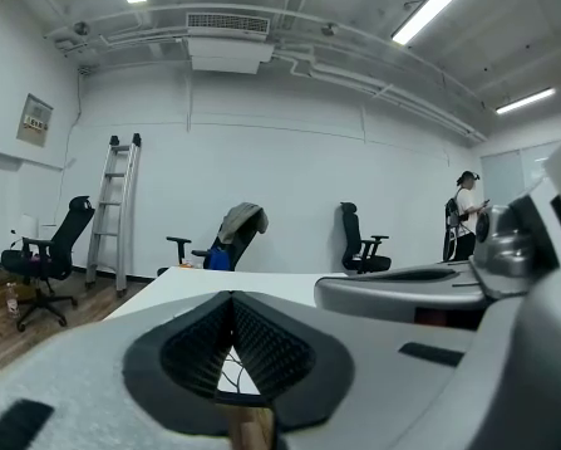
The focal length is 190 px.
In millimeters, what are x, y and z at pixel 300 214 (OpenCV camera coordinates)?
(268, -138, 2564)

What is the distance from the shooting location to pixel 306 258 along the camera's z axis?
2640 millimetres

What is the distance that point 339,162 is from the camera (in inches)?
106.58

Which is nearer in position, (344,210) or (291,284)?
(291,284)

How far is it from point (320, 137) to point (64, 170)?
368.7cm

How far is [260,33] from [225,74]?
0.888 metres

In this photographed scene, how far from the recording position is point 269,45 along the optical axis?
5.129 feet

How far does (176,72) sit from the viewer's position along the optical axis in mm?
1834

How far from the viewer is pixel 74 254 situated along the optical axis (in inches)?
60.97

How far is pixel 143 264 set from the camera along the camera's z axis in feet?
6.481

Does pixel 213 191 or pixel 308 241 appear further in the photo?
pixel 308 241

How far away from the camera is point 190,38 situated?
1262 mm

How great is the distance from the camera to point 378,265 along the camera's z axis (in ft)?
8.006

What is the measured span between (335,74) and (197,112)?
1.909 meters

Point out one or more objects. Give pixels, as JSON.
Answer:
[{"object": "person", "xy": [464, 214]}]

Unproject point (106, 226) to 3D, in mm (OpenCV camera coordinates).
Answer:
(-2047, 93, 1675)

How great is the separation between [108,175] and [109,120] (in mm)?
857
